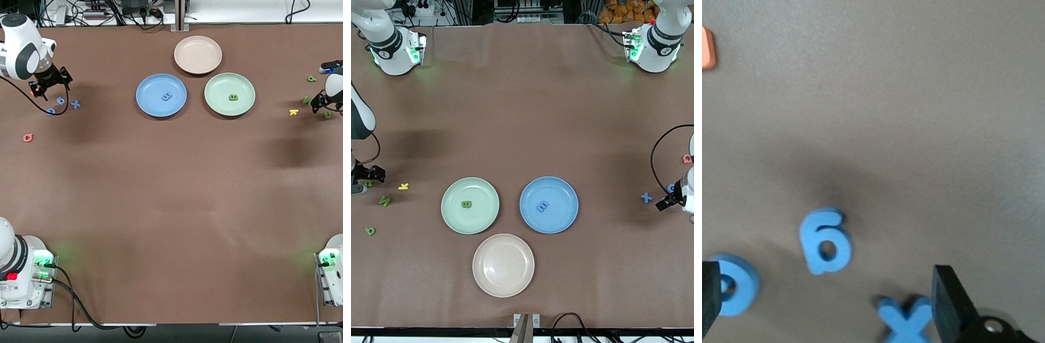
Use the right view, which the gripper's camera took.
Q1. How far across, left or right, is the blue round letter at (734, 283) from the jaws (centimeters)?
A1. The left/right gap between the gripper fingers and the blue round letter at (734, 283) measures 5.3cm to the left.

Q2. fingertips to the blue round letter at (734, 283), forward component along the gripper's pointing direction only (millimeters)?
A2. Ignoring sideways offset, the blue round letter at (734, 283) is ahead of the fingertips along the gripper's pointing direction by 31mm.

